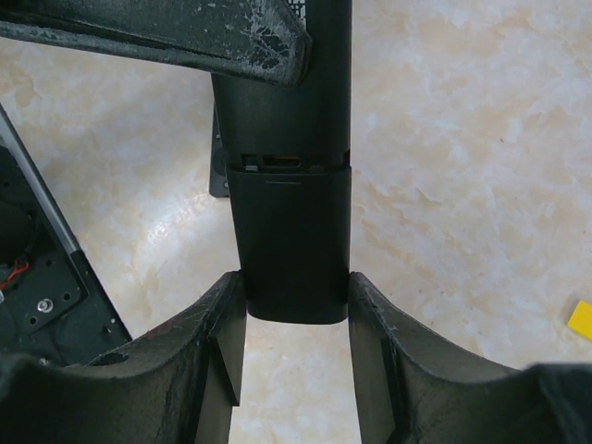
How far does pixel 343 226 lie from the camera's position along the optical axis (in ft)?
0.42

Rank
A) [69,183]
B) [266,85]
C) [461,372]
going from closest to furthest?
[461,372] < [266,85] < [69,183]

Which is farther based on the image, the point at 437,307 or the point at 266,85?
the point at 437,307

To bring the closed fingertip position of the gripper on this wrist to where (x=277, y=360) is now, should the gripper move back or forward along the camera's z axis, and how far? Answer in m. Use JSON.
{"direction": "forward", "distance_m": 0.215}

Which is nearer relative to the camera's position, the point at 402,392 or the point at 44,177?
the point at 402,392

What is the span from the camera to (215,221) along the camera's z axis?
0.39 metres

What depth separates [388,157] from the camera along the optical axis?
383 mm

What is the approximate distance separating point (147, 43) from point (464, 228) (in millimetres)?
331

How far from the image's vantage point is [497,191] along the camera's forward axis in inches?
14.33

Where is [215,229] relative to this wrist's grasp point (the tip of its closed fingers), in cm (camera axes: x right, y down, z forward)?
(-7.8, -1.4, 24.4)

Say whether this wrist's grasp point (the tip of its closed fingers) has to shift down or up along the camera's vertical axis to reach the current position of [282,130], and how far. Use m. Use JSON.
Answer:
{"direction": "up", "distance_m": 0.047}

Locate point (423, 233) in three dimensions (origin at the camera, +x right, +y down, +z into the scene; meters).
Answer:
(0.118, 0.011, 0.366)

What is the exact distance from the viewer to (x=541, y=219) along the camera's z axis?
13.96 inches

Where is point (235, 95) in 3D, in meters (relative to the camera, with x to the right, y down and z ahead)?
(-0.016, -0.034, 0.109)

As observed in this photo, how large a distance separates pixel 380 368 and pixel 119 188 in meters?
0.39

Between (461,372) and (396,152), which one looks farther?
(396,152)

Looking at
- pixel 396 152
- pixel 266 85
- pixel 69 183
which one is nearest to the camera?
pixel 266 85

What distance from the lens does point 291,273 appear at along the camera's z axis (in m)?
0.13

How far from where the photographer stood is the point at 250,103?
10.9cm

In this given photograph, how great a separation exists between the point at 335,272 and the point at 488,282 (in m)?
0.27

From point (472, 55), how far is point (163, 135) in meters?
0.32

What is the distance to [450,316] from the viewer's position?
1.150ft

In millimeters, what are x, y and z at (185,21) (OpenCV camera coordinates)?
(-25, -46, 92)

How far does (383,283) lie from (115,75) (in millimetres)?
358

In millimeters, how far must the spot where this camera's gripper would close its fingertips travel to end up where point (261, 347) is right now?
241

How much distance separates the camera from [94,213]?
0.41 metres
